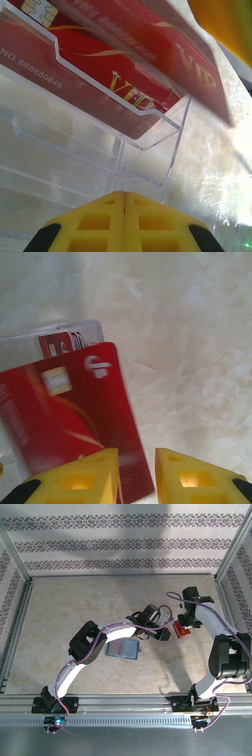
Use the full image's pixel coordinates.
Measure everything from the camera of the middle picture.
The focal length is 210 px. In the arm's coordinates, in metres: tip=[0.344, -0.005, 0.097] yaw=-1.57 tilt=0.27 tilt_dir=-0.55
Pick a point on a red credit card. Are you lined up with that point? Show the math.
Red credit card: at (72, 420)
Spot straight below the gripper: (133, 443)
Offset right in the image ≈ -0.029 m
Offset up in the image ≈ 0.015 m
Image right, in the arm's axes = (cos(yaw), sin(yaw)) = (cos(-1.57), sin(-1.57)) = (0.001, -1.000)
Image up, in the arm's axes = (-sin(yaw), cos(yaw)) = (1.000, 0.001)
Move = offset right × image right + offset up × image up = -0.029 × (0.001, -1.000) + 0.015 × (1.000, 0.001) = (0.015, 0.029) m
Target = tip + move = (0.344, -0.005) + (0.015, 0.029) = (0.359, 0.024) m
Distance to move = √(0.015² + 0.029²) = 0.033 m
Lined up (within 0.02 m)? 0.033 ≥ 0.02, so no
